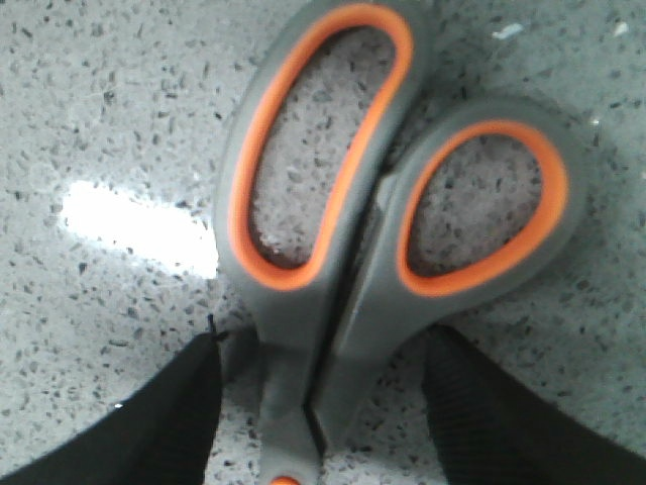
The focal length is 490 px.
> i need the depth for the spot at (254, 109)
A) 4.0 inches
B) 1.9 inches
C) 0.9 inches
A) 4.0 inches
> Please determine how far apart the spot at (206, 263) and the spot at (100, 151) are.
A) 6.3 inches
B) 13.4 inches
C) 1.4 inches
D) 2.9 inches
C) 1.4 inches
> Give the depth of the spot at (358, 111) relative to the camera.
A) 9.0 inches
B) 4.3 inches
B) 4.3 inches
